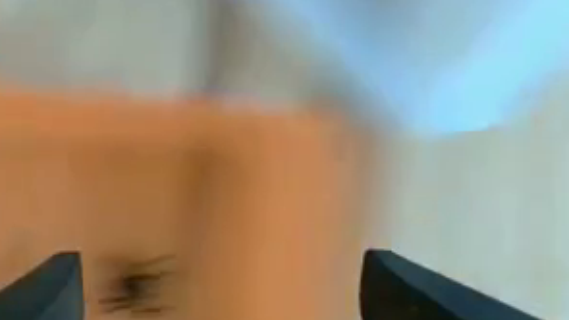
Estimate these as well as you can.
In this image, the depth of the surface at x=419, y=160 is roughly thirty centimetres.
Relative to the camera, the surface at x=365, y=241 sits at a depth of twenty-nine centimetres.
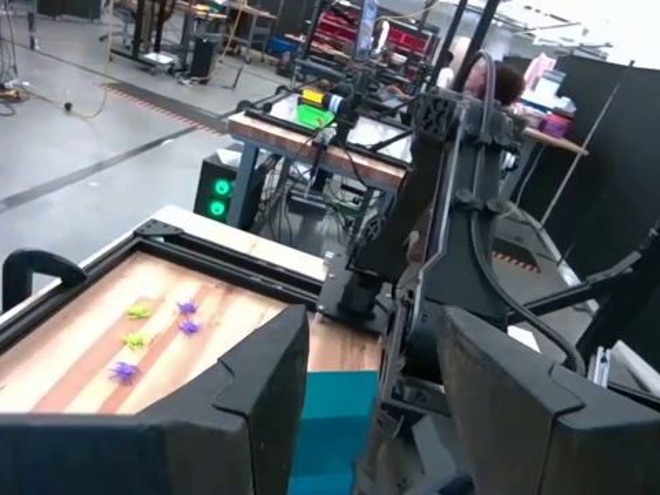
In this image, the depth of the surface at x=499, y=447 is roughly seven centimetres.
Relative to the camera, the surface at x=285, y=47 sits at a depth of five hundred fifty-four centimetres.
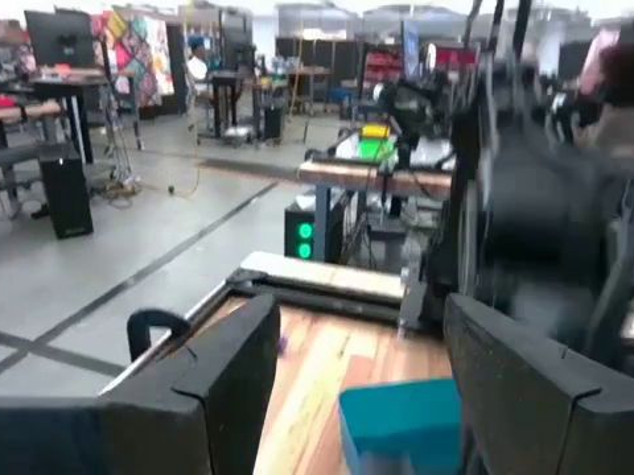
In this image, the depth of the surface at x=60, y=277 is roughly two hundred sixty-five centimetres.
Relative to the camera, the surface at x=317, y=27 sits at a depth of five hundred thirty-five centimetres.
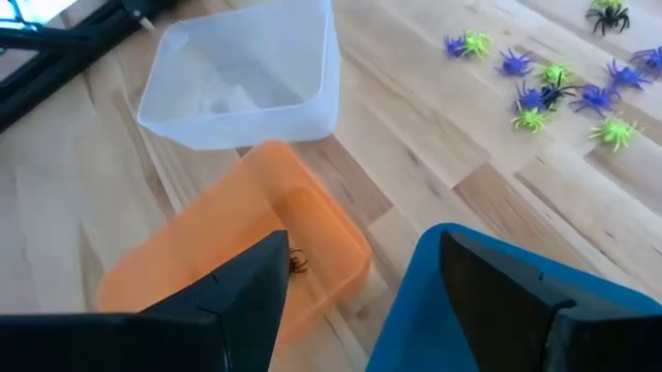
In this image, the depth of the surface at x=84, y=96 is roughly forty-six centimetres.
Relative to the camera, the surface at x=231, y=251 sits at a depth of thirty-one centimetres.
